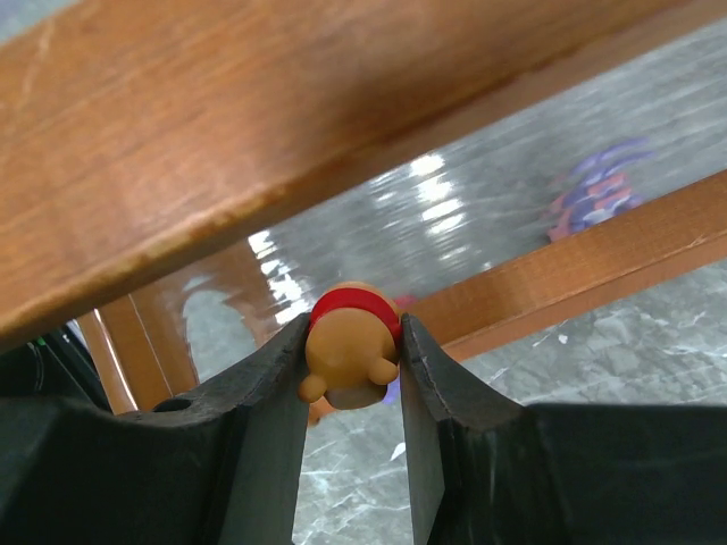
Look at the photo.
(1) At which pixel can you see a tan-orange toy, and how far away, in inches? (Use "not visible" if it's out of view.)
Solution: (342,366), 4.7 in
